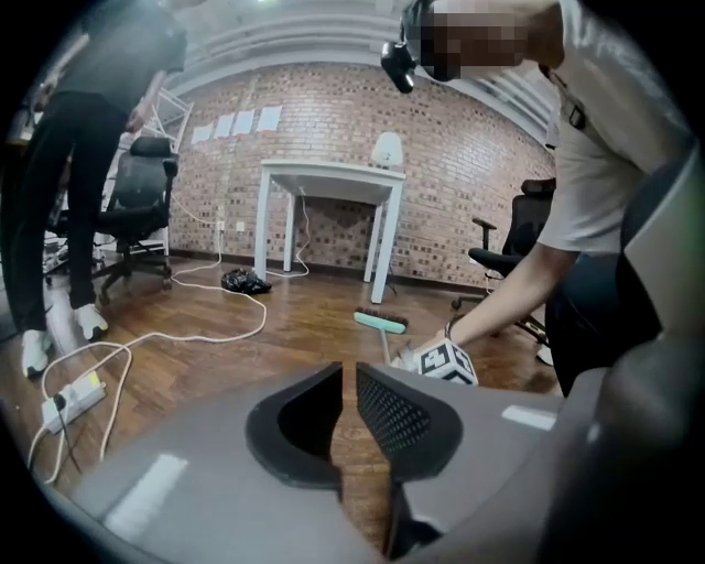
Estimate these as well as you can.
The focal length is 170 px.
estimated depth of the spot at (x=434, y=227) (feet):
4.7
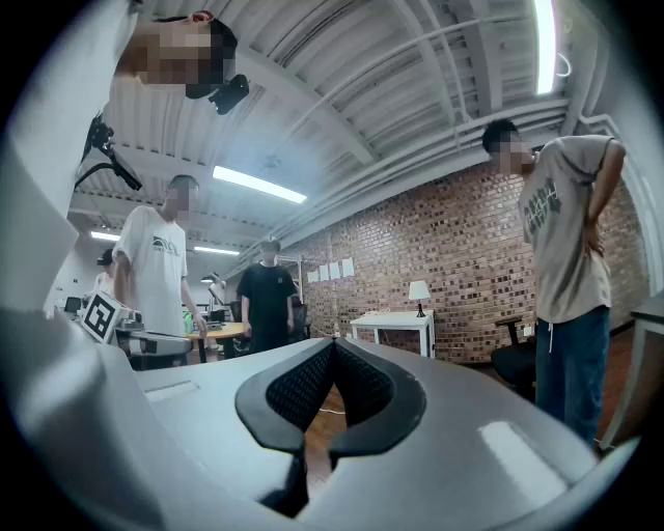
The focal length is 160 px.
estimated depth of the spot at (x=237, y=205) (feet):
9.4
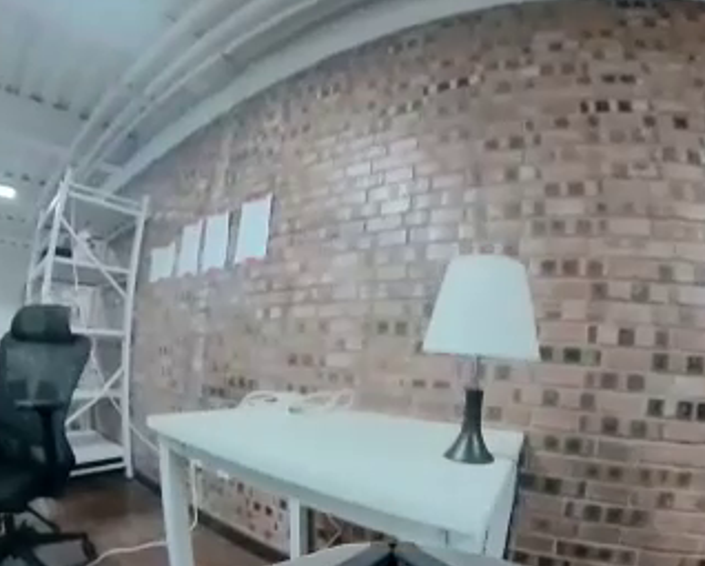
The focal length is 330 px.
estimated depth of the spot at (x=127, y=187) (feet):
9.4
